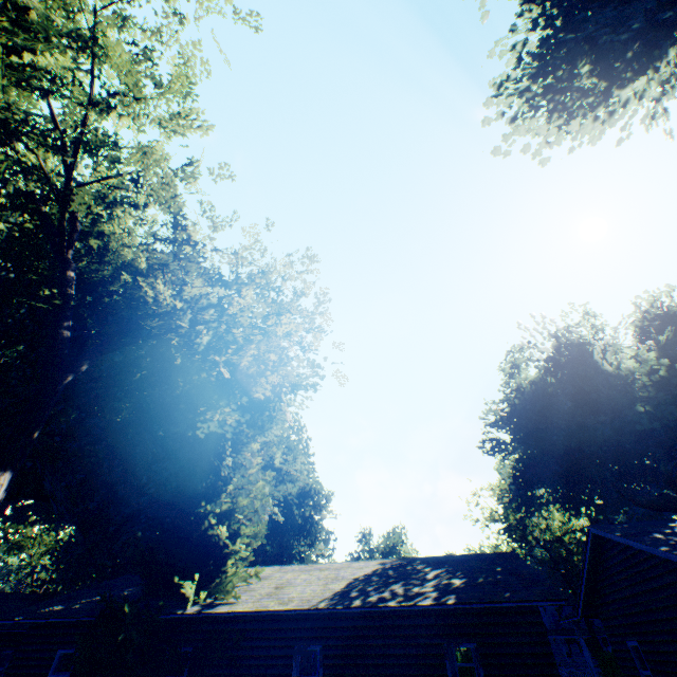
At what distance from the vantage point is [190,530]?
554 inches

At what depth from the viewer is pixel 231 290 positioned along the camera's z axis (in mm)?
16453

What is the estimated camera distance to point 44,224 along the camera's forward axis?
1288 centimetres

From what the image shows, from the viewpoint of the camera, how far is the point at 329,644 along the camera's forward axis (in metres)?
11.4

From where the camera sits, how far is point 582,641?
17.4 meters

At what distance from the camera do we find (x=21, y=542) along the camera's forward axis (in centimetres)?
4059

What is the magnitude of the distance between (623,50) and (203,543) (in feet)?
73.6

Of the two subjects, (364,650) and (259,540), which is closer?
(364,650)

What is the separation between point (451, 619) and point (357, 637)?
3190mm

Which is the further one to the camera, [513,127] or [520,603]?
[513,127]

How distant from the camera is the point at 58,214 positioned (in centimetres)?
1081

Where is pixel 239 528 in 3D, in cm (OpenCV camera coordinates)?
(-460, 883, 1575)

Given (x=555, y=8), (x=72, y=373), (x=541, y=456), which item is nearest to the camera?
(x=72, y=373)

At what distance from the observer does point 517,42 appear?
1516 cm

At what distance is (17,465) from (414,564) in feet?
49.3

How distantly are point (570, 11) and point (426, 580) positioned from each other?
19.2m

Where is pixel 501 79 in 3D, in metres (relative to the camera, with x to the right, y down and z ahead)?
(7.65, -12.11, 15.84)

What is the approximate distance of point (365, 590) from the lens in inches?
483

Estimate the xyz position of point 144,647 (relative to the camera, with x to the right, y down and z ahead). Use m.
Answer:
(-6.96, 11.10, 12.14)

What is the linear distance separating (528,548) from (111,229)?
101 meters

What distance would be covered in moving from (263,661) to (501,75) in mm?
25838

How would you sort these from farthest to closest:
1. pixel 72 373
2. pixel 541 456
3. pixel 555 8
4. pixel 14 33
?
pixel 541 456
pixel 555 8
pixel 14 33
pixel 72 373

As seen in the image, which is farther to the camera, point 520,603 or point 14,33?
point 14,33
